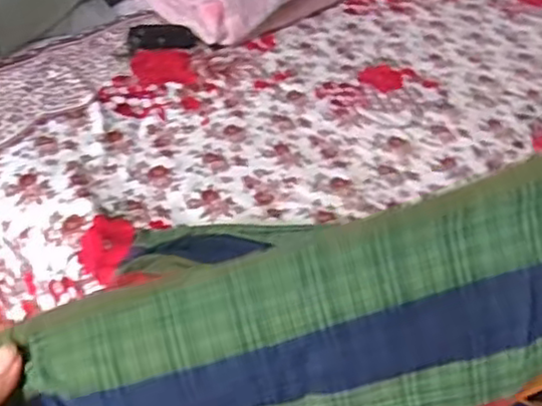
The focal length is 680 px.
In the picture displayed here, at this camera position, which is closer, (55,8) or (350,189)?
(350,189)

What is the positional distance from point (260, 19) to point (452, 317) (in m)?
0.861

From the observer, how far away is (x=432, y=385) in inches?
15.75

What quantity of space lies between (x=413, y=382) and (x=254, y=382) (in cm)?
9.3

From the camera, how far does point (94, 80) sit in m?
1.006

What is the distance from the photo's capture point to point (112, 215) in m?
0.771

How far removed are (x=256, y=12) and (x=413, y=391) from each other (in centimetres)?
86.5

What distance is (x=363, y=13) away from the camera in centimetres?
136.4

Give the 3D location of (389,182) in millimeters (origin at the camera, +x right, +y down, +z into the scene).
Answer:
(153, -26, 910)

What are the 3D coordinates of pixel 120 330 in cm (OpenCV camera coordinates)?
(-8.0, 6.8, 35.6)

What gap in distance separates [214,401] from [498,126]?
2.694 feet

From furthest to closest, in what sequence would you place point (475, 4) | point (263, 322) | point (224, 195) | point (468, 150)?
point (475, 4) → point (468, 150) → point (224, 195) → point (263, 322)

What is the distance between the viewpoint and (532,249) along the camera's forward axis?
1.241ft

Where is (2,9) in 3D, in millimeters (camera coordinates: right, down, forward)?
(-419, -303, 1031)

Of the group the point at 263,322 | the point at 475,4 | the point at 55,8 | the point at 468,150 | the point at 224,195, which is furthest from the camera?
the point at 475,4

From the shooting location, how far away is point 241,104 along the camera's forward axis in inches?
40.08

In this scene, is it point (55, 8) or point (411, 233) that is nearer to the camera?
point (411, 233)

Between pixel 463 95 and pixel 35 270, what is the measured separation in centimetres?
72.9

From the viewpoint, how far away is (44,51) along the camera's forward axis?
105.0 cm

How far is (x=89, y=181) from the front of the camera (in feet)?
2.665

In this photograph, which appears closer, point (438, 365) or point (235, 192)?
point (438, 365)

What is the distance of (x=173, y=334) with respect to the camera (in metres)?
0.359

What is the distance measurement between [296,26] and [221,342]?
1.009 metres
